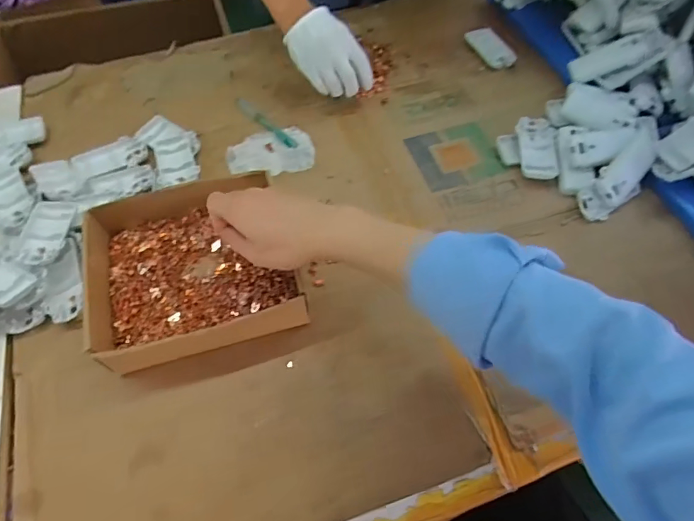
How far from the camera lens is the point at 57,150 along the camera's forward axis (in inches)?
26.00

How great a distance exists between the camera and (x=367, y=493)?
44.3 cm

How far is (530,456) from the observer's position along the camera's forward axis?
0.45 metres

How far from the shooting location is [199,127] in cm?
65.9

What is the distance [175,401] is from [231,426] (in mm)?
66

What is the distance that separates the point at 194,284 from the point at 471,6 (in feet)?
2.12

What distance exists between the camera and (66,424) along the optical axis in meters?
0.47

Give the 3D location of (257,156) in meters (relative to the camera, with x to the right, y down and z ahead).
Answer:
(-0.121, -0.140, 0.639)

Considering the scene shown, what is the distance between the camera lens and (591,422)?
0.29 metres

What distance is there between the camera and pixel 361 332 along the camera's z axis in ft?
1.67

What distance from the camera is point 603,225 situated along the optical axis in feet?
1.90

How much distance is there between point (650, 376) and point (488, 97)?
0.51m

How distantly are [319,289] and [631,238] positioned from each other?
373mm

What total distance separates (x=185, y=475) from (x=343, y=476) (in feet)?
0.49

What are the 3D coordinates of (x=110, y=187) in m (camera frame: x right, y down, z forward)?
(-0.300, -0.093, 0.603)

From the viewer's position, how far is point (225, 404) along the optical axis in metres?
0.48

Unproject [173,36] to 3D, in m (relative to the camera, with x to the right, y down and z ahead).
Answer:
(-0.370, -0.477, 1.009)

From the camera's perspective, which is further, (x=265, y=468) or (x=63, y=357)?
(x=63, y=357)

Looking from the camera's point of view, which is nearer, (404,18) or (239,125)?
(239,125)

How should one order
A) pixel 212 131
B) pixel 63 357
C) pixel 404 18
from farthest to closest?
1. pixel 404 18
2. pixel 212 131
3. pixel 63 357

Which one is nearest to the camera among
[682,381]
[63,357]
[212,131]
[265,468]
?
[682,381]

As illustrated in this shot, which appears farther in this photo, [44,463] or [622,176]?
[622,176]

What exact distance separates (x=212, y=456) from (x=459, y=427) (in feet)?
0.79
